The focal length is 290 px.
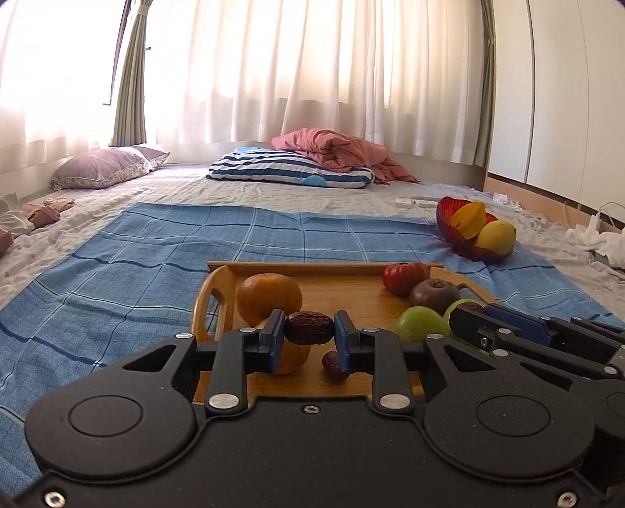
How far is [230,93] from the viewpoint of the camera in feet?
4.936

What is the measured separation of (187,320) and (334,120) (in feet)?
5.231

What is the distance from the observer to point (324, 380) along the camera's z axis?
9.65 inches

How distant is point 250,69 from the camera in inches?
57.54

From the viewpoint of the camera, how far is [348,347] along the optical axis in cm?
9.9

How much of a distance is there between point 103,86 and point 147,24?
46.7 cm

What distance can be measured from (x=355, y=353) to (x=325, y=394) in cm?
16.4

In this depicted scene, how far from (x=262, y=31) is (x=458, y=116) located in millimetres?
1365

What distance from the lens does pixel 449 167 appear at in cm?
177.9

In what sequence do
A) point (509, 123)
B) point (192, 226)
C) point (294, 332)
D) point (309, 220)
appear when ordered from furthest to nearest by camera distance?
point (509, 123), point (309, 220), point (192, 226), point (294, 332)

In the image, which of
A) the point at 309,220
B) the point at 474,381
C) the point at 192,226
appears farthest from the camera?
the point at 309,220

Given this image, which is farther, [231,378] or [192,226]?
[192,226]

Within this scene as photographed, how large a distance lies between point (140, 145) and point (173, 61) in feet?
1.820

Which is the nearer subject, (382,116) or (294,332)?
(294,332)

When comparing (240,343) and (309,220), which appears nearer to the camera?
(240,343)

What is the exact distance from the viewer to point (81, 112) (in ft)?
3.330

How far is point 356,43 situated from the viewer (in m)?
1.448

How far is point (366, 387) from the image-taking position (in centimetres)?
23.9

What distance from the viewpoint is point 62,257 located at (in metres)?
0.385

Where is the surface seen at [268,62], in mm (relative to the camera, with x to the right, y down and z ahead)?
(-245, -1067, 1449)

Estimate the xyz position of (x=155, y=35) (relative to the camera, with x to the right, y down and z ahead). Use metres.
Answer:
(-0.967, -1.305, 1.261)

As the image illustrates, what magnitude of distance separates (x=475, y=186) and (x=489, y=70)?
875 millimetres

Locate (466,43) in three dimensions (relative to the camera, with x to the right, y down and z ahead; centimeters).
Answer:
(108.1, -139.7, 143.7)
